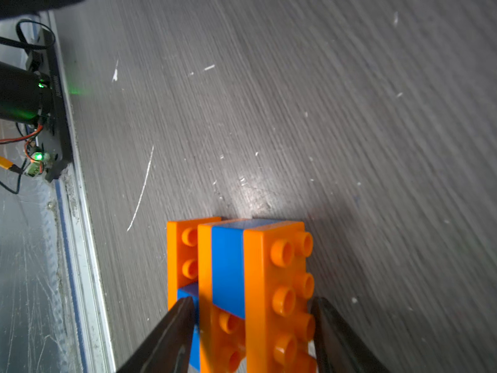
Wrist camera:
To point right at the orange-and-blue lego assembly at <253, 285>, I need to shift 0.2 centimetres to the left and 2.6 centimetres up.
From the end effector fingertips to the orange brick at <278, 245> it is 3.8 centimetres.
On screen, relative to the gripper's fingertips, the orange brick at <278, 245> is higher.
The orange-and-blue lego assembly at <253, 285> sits 7.4 centimetres from the camera.
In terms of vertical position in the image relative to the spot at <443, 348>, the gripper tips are further up.
